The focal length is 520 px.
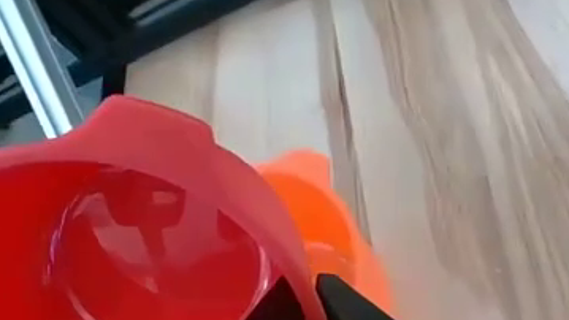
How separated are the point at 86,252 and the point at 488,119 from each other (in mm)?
160

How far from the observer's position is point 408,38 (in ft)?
0.81

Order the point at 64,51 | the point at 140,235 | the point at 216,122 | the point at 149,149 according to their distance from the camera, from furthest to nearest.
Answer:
the point at 64,51, the point at 216,122, the point at 140,235, the point at 149,149

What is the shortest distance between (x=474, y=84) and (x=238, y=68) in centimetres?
13.0

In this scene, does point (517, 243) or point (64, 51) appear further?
point (64, 51)

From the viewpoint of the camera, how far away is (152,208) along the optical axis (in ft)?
0.40

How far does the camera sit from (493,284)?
17.7 centimetres

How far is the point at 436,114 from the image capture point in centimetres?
22.1

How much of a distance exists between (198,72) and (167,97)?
0.02 m

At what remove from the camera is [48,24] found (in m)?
0.31

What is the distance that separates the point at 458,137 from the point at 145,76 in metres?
0.20

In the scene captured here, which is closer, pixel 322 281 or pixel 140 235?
pixel 322 281

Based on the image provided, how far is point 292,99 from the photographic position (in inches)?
10.38

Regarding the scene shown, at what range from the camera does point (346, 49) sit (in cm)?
26.3

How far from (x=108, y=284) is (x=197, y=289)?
2.3 centimetres

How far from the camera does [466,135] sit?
210 mm

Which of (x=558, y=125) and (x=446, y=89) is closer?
(x=558, y=125)

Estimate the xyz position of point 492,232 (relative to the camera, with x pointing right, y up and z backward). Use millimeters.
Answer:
(74, -26, -186)

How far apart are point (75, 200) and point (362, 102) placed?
0.15 meters

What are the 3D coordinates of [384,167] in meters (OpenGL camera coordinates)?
(0.042, -0.003, -0.220)

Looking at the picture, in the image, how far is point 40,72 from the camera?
0.913ft

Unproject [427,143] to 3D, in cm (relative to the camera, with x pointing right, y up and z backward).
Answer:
(5.8, 0.6, -21.6)

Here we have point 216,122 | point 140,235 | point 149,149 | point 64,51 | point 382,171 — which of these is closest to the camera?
point 149,149
